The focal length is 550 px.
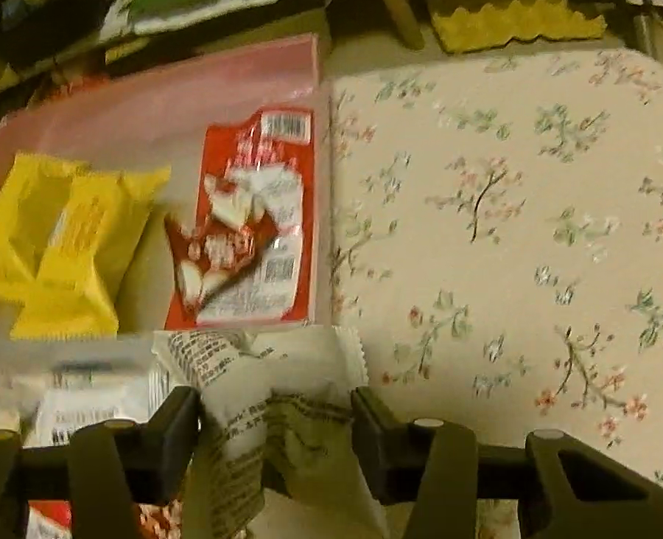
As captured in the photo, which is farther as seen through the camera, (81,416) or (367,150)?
(367,150)

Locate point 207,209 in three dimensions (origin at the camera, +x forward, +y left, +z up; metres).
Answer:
(0.285, 0.065, 0.032)

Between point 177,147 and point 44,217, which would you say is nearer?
point 44,217

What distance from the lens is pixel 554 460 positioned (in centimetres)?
7.9

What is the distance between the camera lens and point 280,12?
0.743 meters

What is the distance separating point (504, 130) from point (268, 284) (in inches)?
6.64

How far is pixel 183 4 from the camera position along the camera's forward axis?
0.632 m

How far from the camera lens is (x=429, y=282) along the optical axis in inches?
10.64

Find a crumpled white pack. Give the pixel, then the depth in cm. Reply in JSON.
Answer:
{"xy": [268, 386], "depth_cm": 13.0}

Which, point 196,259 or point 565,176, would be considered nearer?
point 196,259

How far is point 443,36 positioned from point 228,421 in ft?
2.679

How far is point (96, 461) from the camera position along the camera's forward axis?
7.6 cm

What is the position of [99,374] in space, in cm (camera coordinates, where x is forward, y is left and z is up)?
(27.0, 12.2, -5.6)

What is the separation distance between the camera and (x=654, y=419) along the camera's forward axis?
8.31 inches

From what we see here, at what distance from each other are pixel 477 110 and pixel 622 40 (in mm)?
643

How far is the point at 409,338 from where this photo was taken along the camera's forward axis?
0.846ft

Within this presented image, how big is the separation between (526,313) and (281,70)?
216 millimetres

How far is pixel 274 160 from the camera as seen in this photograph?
1.044ft
